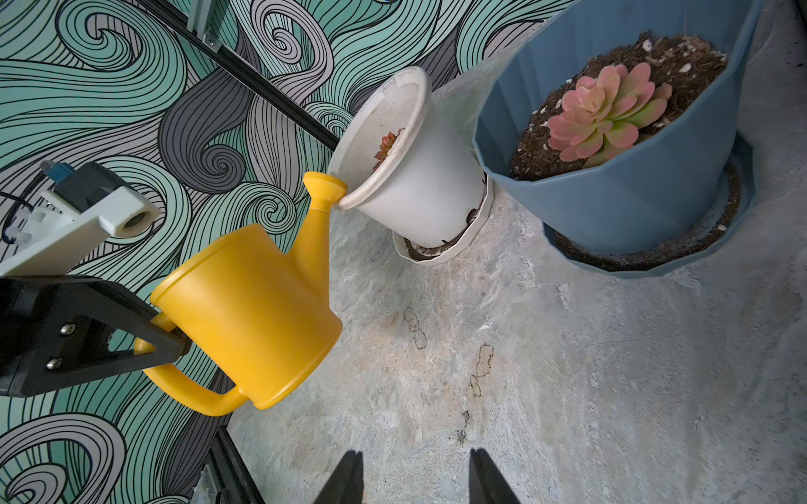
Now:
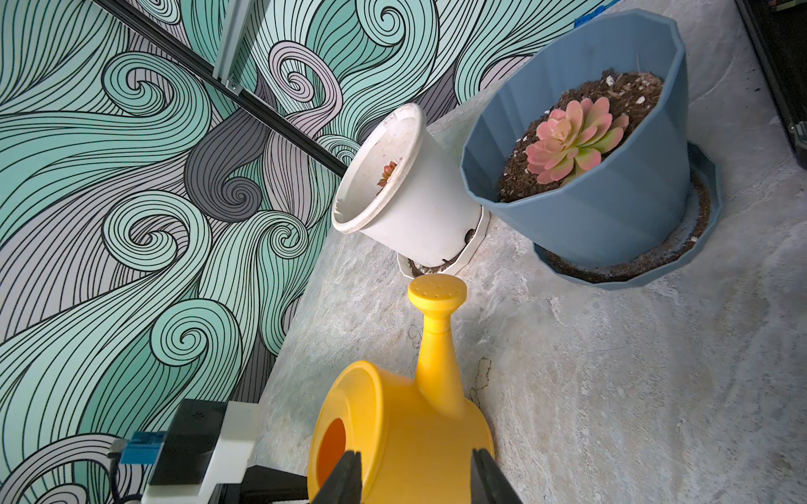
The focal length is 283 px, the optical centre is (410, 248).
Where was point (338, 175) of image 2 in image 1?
[328, 147]
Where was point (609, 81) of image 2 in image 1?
[647, 45]
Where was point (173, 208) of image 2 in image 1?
[147, 176]
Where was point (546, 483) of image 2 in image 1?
[550, 474]
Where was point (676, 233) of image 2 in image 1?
[702, 220]
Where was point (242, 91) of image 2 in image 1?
[221, 47]
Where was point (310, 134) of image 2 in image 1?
[298, 100]
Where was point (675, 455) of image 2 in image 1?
[690, 453]
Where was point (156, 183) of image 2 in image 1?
[126, 148]
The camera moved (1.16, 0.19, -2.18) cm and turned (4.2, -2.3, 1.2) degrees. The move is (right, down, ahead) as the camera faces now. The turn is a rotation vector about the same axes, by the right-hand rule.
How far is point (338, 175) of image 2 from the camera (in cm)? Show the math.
Match in image 1: (328, 147)
Lens distortion: small
With the camera's turn undone = (328, 147) rotated by (-4.2, 2.3, -1.2) degrees = (340, 172)
Parallax in y = 172 - 175 = -3 px, too small to triangulate
Depth ~ 83.2 cm
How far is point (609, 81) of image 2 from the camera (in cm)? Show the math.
Match in image 1: (647, 45)
Lens distortion: small, but non-square pixels can throw off triangulation
Depth ~ 19.4 cm
